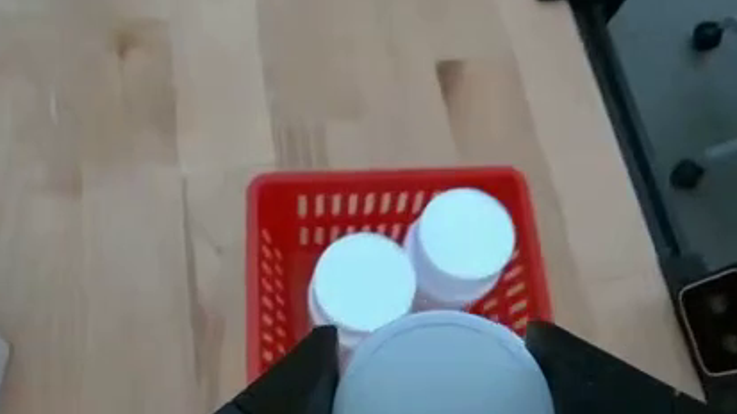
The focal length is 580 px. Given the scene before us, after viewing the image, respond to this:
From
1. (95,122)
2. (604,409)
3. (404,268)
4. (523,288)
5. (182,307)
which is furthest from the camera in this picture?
(95,122)

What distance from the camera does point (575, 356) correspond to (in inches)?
3.40

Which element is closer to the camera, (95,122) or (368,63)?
(95,122)

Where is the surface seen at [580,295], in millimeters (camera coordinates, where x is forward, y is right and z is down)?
(282, 105, 44)

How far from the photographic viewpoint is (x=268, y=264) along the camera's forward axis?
0.23 meters

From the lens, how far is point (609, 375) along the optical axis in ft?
0.26

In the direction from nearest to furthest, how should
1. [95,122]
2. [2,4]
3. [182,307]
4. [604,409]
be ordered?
[604,409]
[182,307]
[95,122]
[2,4]

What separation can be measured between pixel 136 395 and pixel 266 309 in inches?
3.13

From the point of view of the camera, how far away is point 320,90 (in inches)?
12.48

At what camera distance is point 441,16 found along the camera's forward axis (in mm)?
346

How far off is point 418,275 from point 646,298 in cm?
14.1

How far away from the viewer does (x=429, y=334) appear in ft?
0.29

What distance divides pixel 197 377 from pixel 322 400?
0.624ft

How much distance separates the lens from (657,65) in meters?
1.40

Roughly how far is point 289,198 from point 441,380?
0.519ft

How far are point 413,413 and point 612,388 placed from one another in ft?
0.09

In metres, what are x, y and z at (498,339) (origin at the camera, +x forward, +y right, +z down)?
(0.089, 0.020, 0.021)

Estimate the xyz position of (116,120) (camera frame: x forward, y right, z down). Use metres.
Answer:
(0.299, -0.129, -0.044)

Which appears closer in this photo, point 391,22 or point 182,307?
point 182,307

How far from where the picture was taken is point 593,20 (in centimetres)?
35.9

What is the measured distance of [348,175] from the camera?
23.5 centimetres

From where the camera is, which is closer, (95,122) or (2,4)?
(95,122)

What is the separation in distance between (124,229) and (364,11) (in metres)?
0.18
